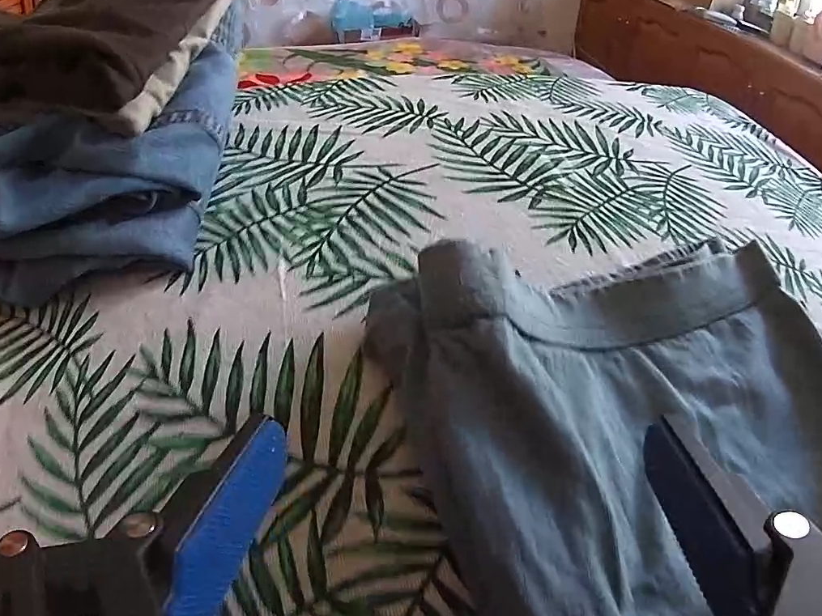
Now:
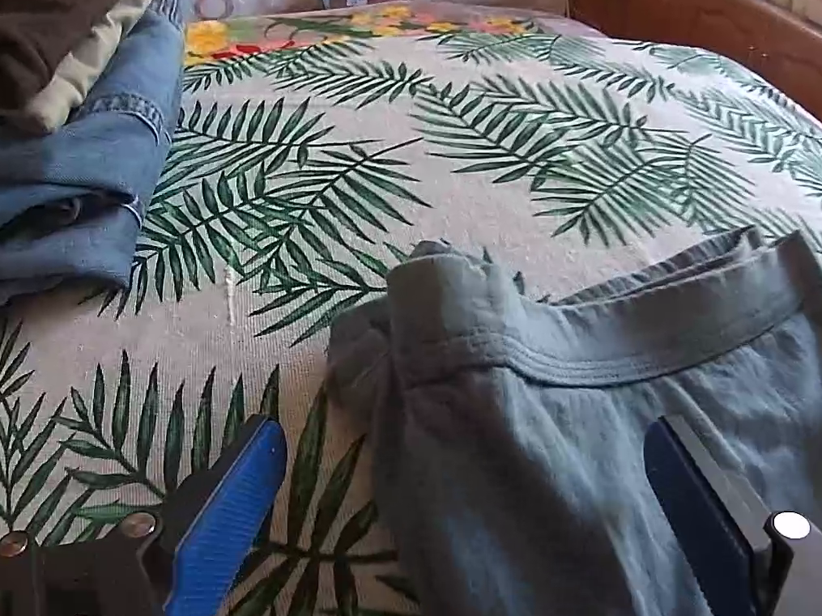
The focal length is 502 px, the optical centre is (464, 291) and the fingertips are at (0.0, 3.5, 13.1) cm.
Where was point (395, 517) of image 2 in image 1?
[418, 443]
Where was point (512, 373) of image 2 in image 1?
[509, 323]
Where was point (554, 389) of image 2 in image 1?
[541, 344]
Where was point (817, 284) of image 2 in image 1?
[770, 284]
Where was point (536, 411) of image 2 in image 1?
[526, 352]
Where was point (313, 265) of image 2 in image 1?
[350, 259]
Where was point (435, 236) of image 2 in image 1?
[450, 237]
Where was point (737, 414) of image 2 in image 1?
[691, 377]
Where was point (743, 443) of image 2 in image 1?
[695, 399]
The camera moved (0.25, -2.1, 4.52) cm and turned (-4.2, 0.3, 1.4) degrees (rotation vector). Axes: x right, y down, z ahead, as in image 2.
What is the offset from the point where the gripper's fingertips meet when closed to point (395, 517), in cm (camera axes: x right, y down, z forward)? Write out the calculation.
Match in image 1: (418, 443)
Lens distortion: too large to triangulate
Depth by eye ≈ 11.9 cm
Right of the camera ≈ -1.8 cm
Down from the camera ≈ 5.8 cm
Offset = (right, down, depth) - fingertips = (-1.8, 5.8, 11.9) - (0.0, 3.5, 13.1) = (-1.8, 2.3, -1.2) cm
Between the fingers? no
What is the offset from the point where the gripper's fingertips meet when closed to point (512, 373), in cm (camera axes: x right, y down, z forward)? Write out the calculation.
Match in image 1: (509, 323)
Lens distortion: small
Corrected for the turn = (509, 323) rotated by (4.2, -0.3, -1.4) degrees = (507, 285)
Shift in y = 285 - 373 = -88 px
Pixels from centre = 285 - 291 = -6 px
Depth = (focal length * move down - pixels from centre * move ahead) / shift = (502 * (-2.1) - (-6) * 4.52) / (-88) = (-1054.2 - (-27.12)) / (-88) = -1027.08 / (-88) = 11.7 cm
Right of the camera = (x - centre x) * depth / focal length = (512 - 464) * 11.7 / 502 = 1.1 cm
Down from the camera = (y - centre y) * depth / focal length = (373 - 291) * 11.7 / 502 = 1.9 cm
Offset = (right, down, depth) - fingertips = (1.1, 1.9, 11.7) - (0.0, 3.5, 13.1) = (1.1, -1.6, -1.4) cm
Between the fingers? no
